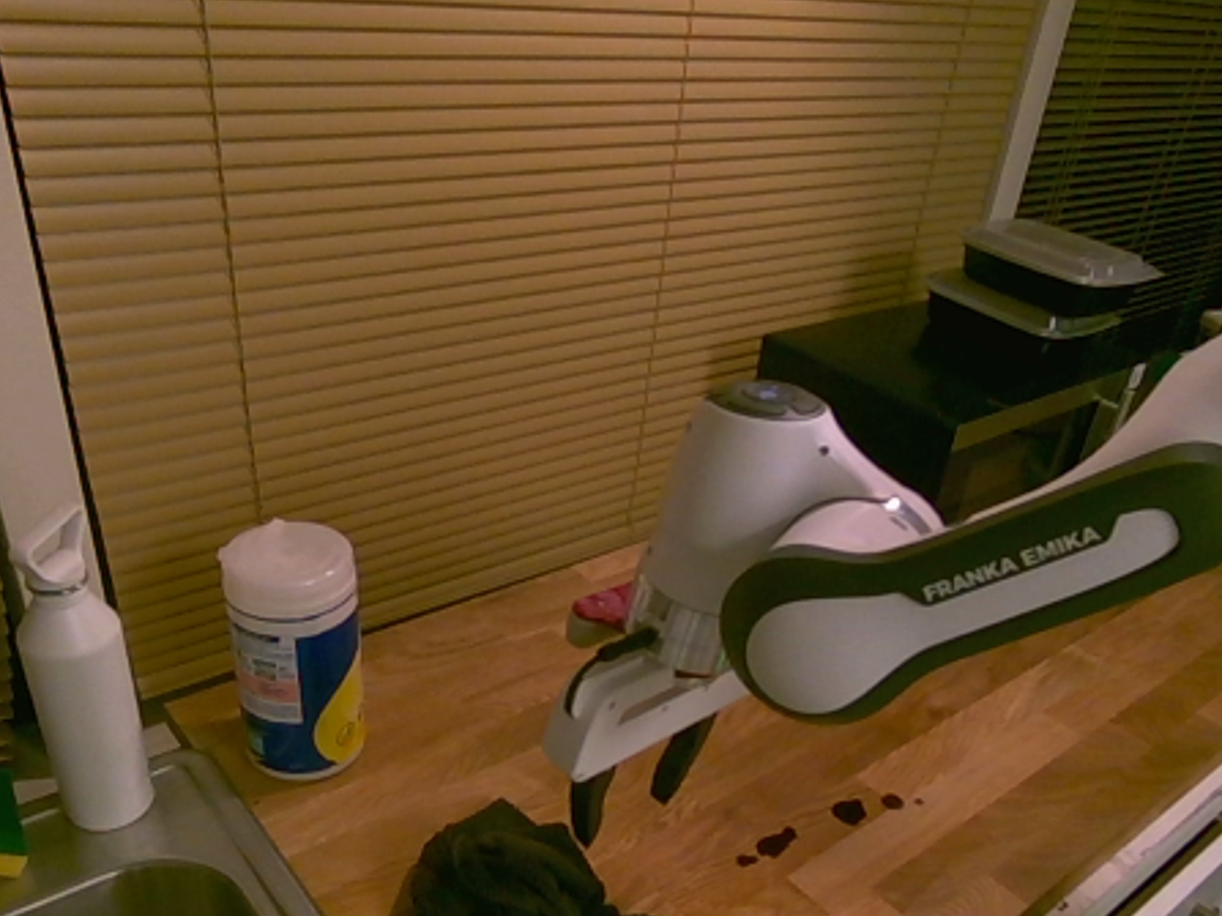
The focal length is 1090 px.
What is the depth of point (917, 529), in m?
0.620
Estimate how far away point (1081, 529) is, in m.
0.496
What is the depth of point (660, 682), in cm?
70.4
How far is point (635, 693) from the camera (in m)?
0.689
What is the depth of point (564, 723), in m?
0.695
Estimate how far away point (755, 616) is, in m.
0.564
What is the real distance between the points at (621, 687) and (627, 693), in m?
0.008
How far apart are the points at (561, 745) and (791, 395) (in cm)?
26.0
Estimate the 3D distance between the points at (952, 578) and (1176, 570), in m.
0.096
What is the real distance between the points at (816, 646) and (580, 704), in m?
0.181
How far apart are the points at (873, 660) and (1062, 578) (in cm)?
9.6
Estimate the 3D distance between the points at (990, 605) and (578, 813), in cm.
36.4
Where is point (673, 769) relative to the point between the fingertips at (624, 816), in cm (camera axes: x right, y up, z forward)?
3.8, 3.4, 0.8
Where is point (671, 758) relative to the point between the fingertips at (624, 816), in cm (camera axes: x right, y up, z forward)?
3.6, 4.3, 0.7
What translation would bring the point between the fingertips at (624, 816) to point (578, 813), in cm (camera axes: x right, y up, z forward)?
-3.5, 1.0, -4.3
